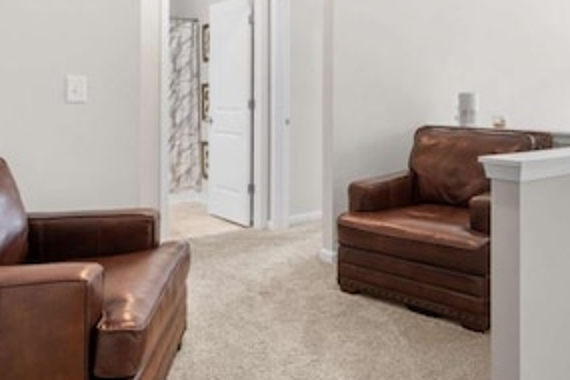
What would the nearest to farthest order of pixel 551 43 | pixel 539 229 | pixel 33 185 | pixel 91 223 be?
pixel 539 229 < pixel 91 223 < pixel 33 185 < pixel 551 43

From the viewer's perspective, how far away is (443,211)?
3149 millimetres

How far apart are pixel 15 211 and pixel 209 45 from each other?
12.6 ft

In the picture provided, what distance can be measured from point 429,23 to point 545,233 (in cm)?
247

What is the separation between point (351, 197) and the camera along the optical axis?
3.22 m

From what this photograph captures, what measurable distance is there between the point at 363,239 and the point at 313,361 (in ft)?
2.58

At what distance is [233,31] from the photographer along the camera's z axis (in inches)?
196

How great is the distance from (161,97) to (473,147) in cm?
235

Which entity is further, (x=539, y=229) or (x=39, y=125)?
(x=39, y=125)

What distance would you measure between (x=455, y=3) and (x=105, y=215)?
2.99 metres

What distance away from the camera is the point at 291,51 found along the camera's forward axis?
15.7 feet

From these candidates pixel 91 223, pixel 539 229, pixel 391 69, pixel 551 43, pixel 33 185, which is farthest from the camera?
pixel 551 43

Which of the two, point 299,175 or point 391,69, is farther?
point 299,175

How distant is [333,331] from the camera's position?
106 inches

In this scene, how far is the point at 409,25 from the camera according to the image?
12.7 feet

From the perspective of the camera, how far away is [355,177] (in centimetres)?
377

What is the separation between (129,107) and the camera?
3047 millimetres

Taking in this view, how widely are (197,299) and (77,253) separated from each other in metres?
0.88

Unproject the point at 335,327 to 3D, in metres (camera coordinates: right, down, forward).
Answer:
(0.24, 0.61, 2.72)

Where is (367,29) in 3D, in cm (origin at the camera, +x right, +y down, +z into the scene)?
(54, -106, 367)

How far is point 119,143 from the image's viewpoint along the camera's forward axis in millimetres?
3056

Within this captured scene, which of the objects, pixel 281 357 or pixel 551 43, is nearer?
pixel 281 357

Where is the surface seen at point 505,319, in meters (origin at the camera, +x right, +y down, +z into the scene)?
(0.73, 0.42, 1.88)
